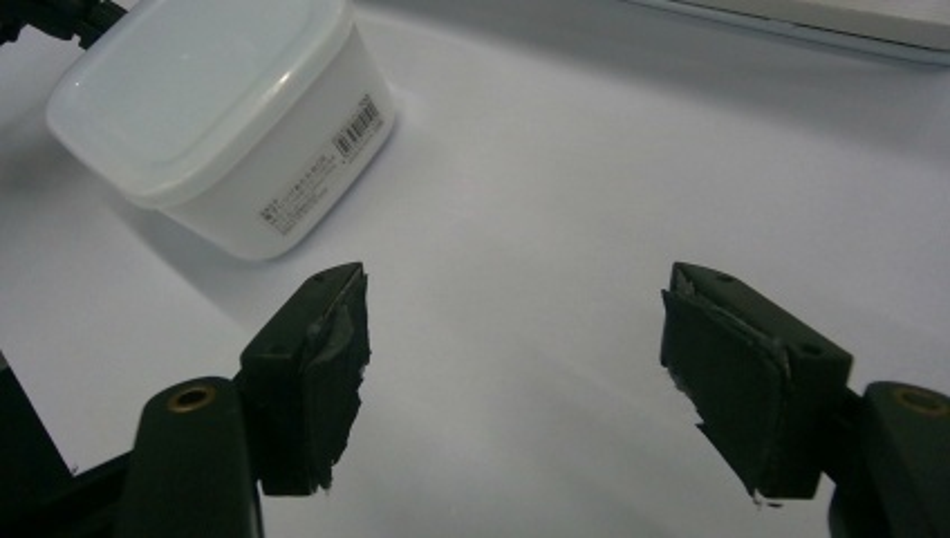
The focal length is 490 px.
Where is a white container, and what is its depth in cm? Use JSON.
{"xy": [222, 108], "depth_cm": 17.6}
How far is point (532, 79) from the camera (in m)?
0.225
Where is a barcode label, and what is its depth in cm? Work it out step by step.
Position in the image: (364, 124)
Endpoints: (339, 151), (375, 108)
Apparent size = sqrt((375 - 339)^2 + (151 - 108)^2) = 56 px
Actual size: about 2.5 cm
Distance from the camera = focal length * actual size / apparent size = 490 * 2.5 / 56 = 21.9 cm
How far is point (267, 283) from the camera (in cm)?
21.6
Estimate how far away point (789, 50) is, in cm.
19.3
